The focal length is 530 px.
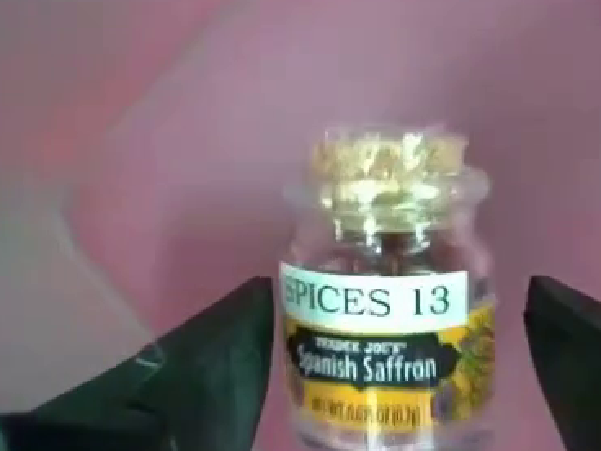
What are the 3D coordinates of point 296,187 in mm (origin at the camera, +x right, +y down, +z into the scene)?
(-1, -10, 132)

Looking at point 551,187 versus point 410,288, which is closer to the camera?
point 410,288

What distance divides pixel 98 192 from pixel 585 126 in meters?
0.12

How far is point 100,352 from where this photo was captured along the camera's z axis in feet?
0.50

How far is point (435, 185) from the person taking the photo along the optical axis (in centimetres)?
8.7

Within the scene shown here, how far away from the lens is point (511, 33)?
11.5 centimetres

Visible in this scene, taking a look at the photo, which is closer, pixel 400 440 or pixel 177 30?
pixel 400 440

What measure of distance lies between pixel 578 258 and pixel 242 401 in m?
0.08

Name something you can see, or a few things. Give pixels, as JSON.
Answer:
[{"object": "small glass jar", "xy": [389, 316]}]

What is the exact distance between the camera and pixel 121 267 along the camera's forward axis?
147 mm

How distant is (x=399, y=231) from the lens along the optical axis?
8.7 cm

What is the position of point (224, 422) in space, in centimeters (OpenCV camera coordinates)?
(-1.0, 2.8, 7.7)

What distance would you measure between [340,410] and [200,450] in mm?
27

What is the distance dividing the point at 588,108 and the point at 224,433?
10.1 cm

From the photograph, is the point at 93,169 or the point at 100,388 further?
the point at 93,169

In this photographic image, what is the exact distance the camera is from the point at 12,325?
0.518 ft

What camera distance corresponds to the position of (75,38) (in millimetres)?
141

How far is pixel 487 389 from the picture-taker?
91mm
